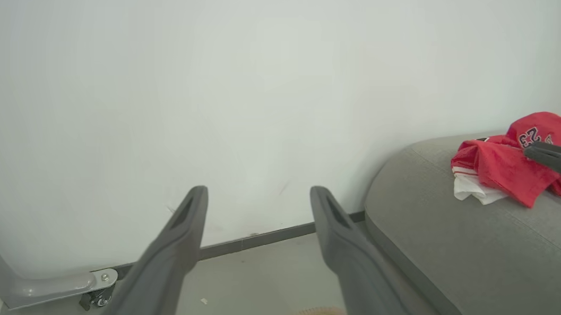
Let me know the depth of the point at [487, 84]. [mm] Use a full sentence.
The distance between the lens and the point at [487, 84] is 724 millimetres.
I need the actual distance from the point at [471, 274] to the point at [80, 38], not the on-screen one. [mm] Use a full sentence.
A straight line from the point at [471, 274] to the point at [80, 38] would be 756 millimetres long.
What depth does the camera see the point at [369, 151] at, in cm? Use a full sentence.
The point at [369, 151] is at a depth of 69.2 centimetres.
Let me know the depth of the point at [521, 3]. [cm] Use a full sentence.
The camera sees the point at [521, 3] at a depth of 60.4 centimetres.
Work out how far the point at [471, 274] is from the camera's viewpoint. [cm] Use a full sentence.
From the viewpoint of this photo, the point at [471, 274] is 50.2 centimetres away.
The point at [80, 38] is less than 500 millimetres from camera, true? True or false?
true
